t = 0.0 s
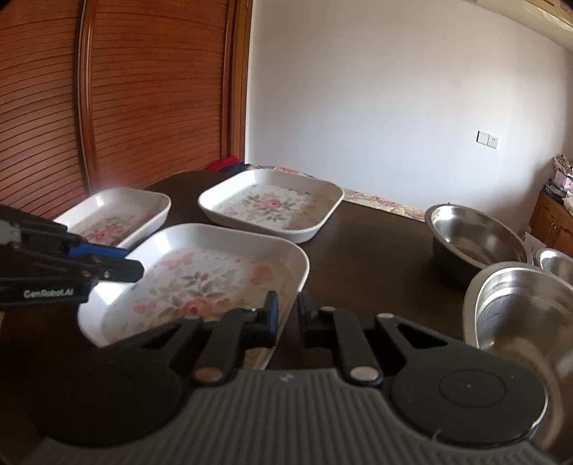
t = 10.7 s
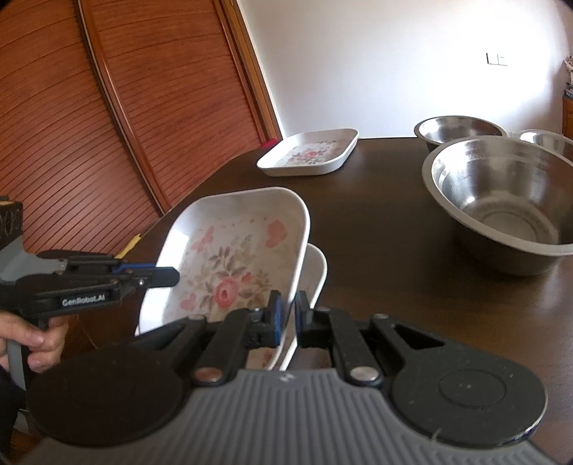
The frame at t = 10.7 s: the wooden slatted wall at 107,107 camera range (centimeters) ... 65.1
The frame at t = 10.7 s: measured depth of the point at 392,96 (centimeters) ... 167.9
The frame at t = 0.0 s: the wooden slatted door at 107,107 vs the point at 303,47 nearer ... wooden slatted door at 107,107
